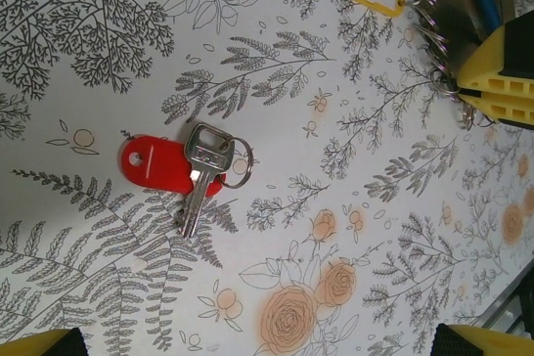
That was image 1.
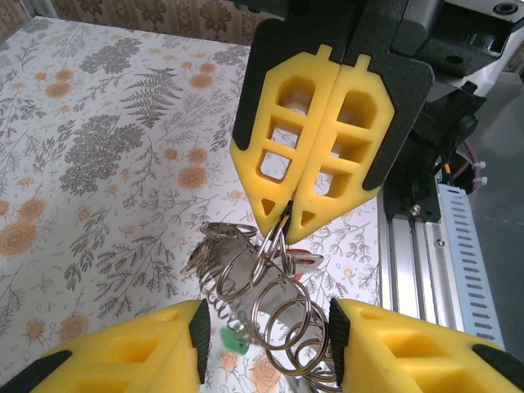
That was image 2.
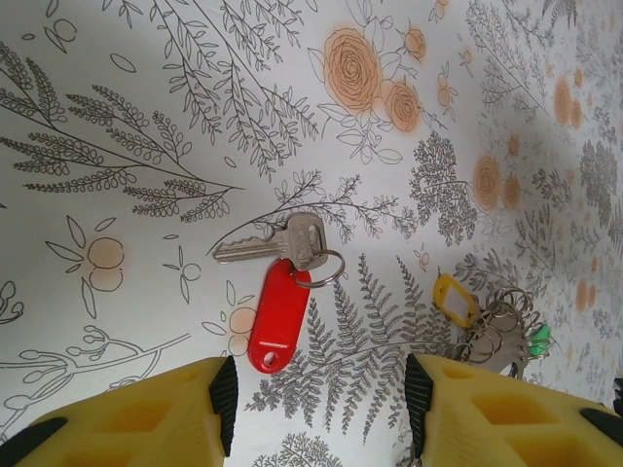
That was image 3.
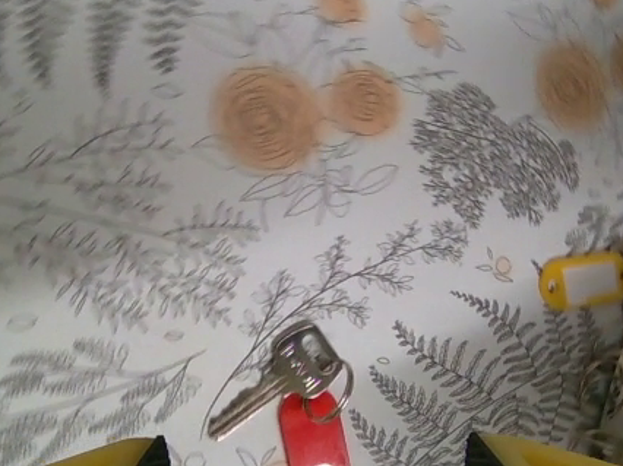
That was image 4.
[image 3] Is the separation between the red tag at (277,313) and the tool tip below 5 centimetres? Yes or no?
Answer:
No.
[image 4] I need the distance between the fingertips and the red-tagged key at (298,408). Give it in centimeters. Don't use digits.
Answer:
Eleven centimetres.
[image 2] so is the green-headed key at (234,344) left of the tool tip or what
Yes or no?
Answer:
Yes.
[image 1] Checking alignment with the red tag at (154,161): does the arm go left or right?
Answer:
Left.
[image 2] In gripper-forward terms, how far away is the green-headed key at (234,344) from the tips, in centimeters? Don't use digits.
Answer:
Fifteen centimetres.
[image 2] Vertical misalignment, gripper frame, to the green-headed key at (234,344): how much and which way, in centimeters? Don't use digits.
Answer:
Down twenty centimetres.
